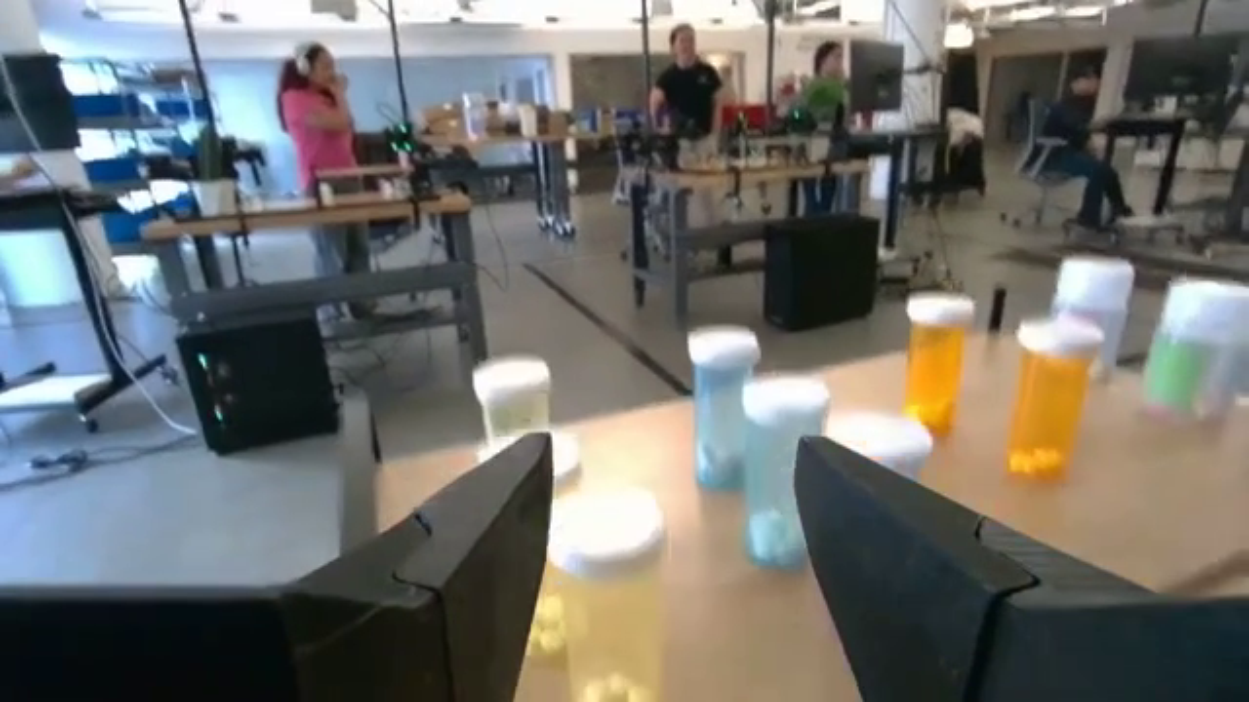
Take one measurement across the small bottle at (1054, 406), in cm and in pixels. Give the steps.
Real span ≈ 6.6 cm
Opposite edges: (1048, 479), (1062, 319)
Span in pixels = sqrt((1062 - 1048)^2 + (479 - 319)^2) = 161 px
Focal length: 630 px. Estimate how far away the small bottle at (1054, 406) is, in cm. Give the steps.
Depth = focal length * real span / span in pixels = 630 * 6.6 / 161 = 25.8 cm
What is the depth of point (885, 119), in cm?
399.1
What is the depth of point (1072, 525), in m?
0.229
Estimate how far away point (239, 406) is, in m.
2.337
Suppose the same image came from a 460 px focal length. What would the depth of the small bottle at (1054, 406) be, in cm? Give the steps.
Depth = focal length * real span / span in pixels = 460 * 6.6 / 161 = 18.9 cm
